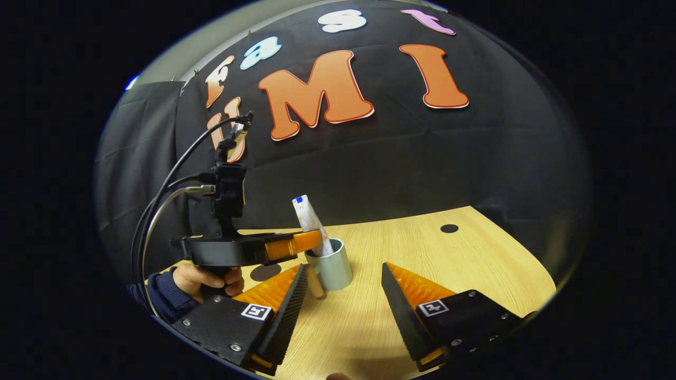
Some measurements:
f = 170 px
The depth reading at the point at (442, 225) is 41.7 cm.
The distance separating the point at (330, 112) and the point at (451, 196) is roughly 49.7 cm.
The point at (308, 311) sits 22.5 cm from the camera.
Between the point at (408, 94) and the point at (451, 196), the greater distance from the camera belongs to the point at (451, 196).
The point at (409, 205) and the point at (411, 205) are 0.9 cm apart.
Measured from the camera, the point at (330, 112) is 47.2 cm away.
